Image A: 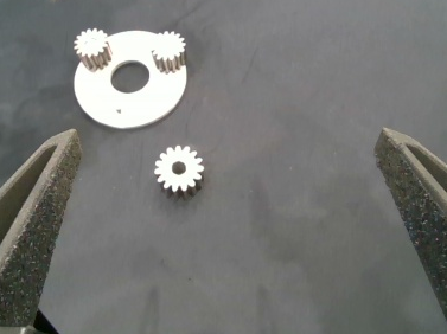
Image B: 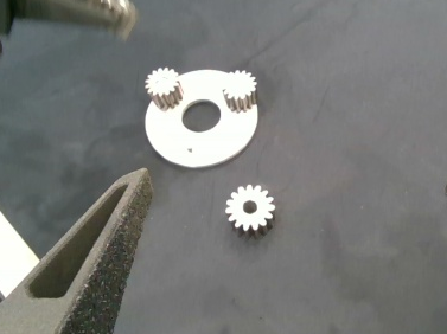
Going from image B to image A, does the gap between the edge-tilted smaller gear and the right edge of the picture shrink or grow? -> grow
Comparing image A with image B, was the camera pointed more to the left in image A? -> no
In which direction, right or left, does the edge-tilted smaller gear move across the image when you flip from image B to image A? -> left
